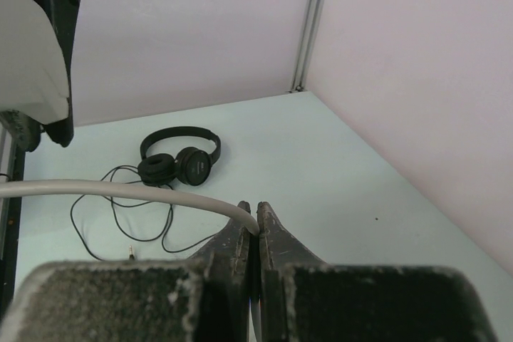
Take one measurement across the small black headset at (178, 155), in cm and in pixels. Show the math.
Physical size ~ 15.5 cm
Edge pixels: (141, 156), (219, 155)
Apparent size = sqrt((219 - 141)**2 + (156 - 155)**2) = 78 px
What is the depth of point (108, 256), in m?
0.457
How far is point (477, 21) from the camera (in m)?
0.470
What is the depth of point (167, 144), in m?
0.654
